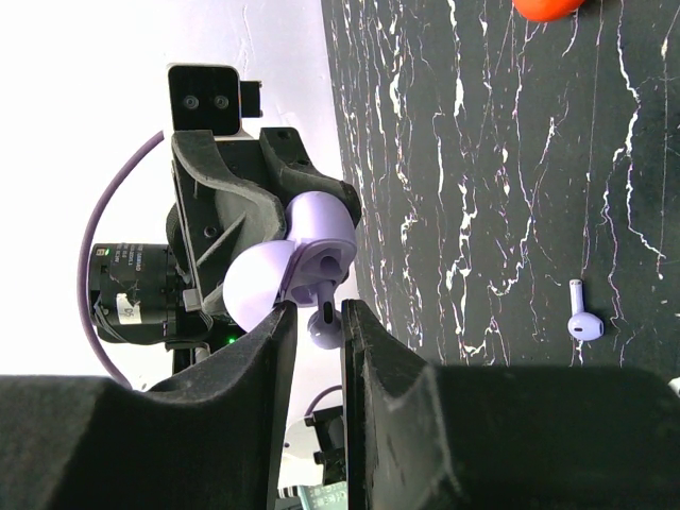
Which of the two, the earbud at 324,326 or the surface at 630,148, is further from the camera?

the surface at 630,148

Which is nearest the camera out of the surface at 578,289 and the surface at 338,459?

the surface at 578,289

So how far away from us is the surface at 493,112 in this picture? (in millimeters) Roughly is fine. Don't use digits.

two hundred seventy-six millimetres

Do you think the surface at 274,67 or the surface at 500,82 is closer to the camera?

the surface at 500,82

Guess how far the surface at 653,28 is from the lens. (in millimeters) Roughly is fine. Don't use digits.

one hundred sixty-six millimetres

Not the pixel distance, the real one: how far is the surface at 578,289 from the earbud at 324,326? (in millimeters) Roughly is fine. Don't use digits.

one hundred sixty-two millimetres

